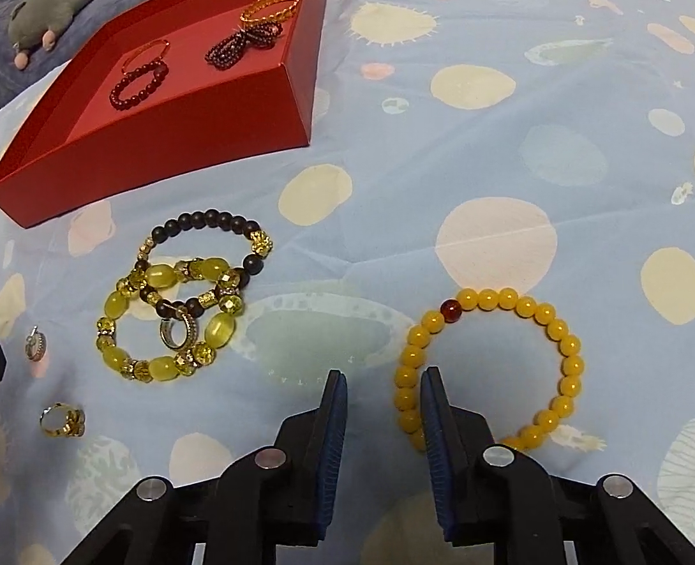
Estimate the real-world distance between the light blue spotted cloth seen at (605, 176) and the red tray seen at (160, 145). Report lengths in millimetres. Roughly is fine. Tell me briefly.

Roughly 218 millimetres.

Farther one, the red tray seen at (160, 145) or the spot at pixel (200, 512)? Tell me briefly.

Probably the red tray seen at (160, 145).

Depth estimate for the light blue spotted cloth seen at (605, 176), please. Report lengths in millimetres. Roughly is fine. Tell me briefly.

Depth: 149 millimetres.

